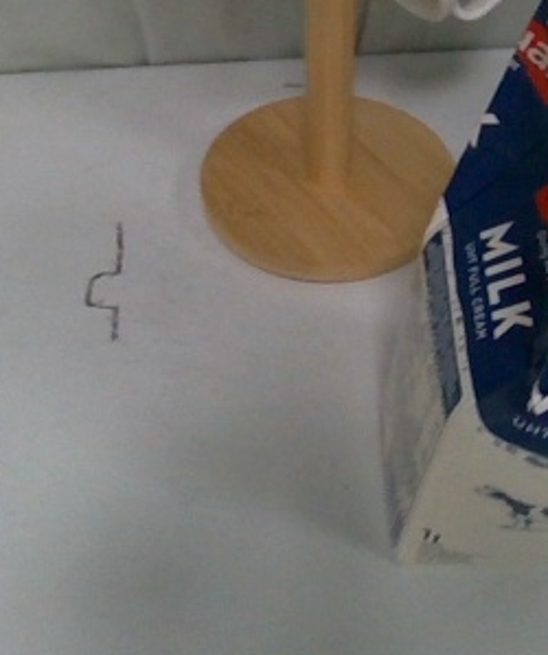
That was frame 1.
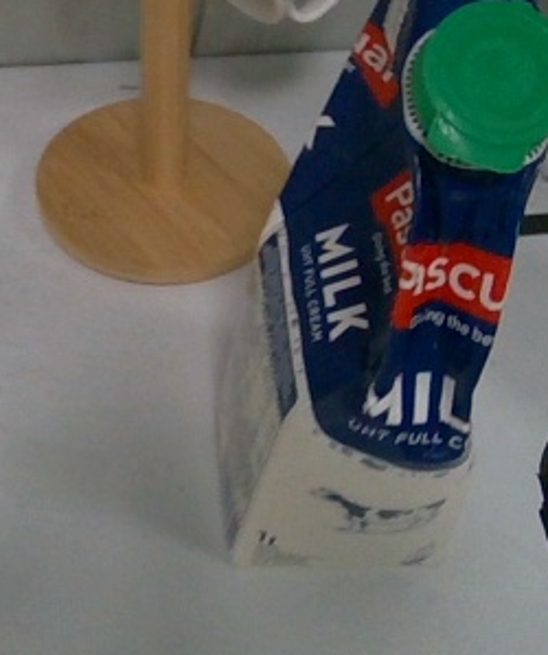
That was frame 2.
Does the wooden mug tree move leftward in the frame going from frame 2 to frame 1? no
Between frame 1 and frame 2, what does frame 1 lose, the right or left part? right
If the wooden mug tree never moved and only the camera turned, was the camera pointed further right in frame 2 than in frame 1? yes
